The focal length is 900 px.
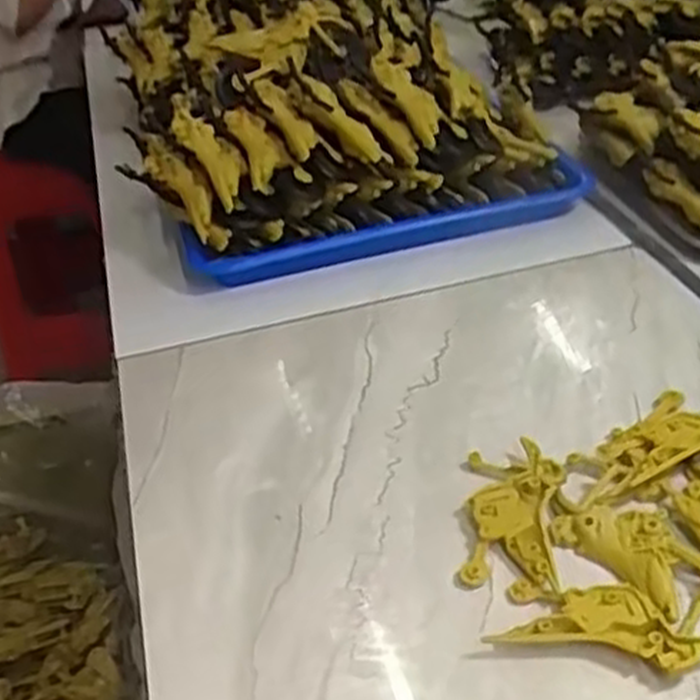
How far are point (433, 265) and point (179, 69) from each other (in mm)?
338

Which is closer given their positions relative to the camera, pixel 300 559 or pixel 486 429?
pixel 300 559

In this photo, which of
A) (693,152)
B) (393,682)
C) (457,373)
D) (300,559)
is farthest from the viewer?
(693,152)

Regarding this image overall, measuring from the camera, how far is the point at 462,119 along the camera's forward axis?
677mm

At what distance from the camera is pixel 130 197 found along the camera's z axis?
807 mm

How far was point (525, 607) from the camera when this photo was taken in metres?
0.42

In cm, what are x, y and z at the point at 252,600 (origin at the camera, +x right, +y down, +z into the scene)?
(-4.8, 12.3, 43.5)

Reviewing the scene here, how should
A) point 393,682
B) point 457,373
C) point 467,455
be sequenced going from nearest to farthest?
point 393,682 < point 467,455 < point 457,373

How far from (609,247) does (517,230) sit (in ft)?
0.24

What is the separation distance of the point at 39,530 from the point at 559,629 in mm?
575

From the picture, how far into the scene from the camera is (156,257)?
76.9 cm

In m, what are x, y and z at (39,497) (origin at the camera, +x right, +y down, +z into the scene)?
(-0.276, 0.132, 0.800)

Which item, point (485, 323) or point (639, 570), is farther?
point (485, 323)

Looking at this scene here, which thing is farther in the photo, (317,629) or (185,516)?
(185,516)

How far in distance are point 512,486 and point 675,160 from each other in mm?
327

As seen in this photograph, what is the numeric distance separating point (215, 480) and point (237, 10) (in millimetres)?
561

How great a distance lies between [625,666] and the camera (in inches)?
14.97

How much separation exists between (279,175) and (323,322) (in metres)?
0.11

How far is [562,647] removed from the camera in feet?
1.27

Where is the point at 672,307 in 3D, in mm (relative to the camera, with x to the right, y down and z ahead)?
(217, -28, 609)

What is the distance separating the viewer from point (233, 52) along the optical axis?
72.5 cm

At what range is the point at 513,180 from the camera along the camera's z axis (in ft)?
2.31

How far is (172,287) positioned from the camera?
686mm
